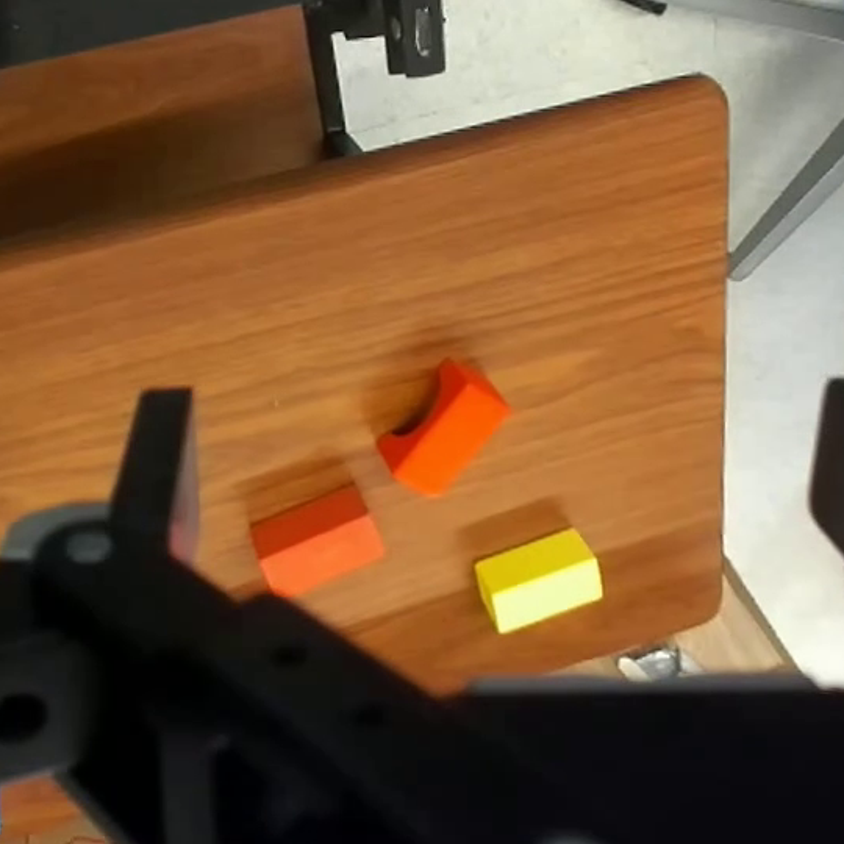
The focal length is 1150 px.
To push the orange block at (313, 541) closer to the yellow block at (543, 575), which way in the camera image should the gripper shove it, right or left? Return JSON.
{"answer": "right"}
If the orange block at (313, 541) were pushed straight toward the yellow block at (543, 575), which way would it move from the camera's view, right or left? Return JSON.
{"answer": "right"}
